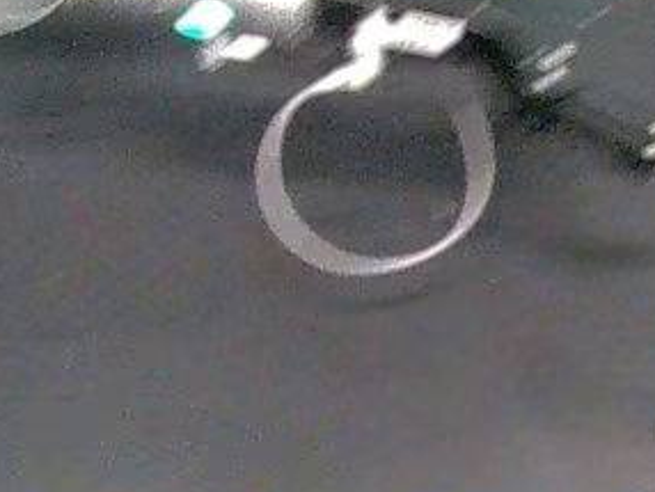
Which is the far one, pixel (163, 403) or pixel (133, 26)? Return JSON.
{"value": "pixel (133, 26)"}
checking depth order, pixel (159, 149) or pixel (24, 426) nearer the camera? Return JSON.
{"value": "pixel (24, 426)"}
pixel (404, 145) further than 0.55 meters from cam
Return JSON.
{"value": false}
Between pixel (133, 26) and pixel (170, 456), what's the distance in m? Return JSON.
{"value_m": 0.282}
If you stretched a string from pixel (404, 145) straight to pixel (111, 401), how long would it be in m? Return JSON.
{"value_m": 0.196}
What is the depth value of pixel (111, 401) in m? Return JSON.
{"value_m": 0.312}
